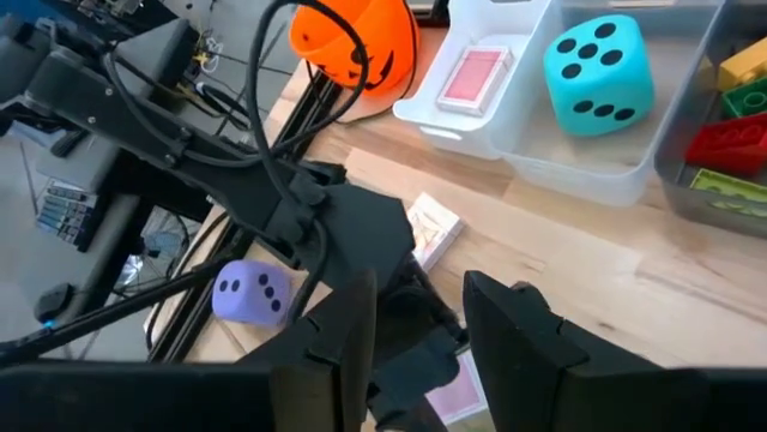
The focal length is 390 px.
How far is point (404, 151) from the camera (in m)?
0.556
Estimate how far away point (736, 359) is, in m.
0.288
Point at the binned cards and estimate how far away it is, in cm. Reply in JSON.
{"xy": [470, 79], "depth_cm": 50.5}
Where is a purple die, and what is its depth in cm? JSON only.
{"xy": [253, 294], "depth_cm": 52.5}
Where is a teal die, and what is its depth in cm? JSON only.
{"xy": [598, 65], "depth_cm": 33.9}
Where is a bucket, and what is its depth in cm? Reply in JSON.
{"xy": [386, 41], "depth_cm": 53.6}
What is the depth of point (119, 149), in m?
0.852
